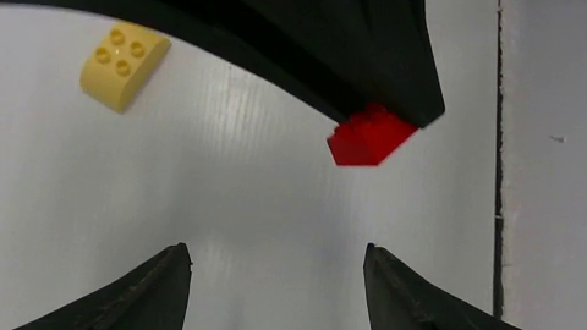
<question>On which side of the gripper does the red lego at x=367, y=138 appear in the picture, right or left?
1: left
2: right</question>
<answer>2</answer>
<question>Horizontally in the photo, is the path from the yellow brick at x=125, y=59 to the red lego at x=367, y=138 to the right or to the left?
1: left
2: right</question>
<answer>2</answer>
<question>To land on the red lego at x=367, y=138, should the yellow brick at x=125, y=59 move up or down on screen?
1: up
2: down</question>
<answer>2</answer>
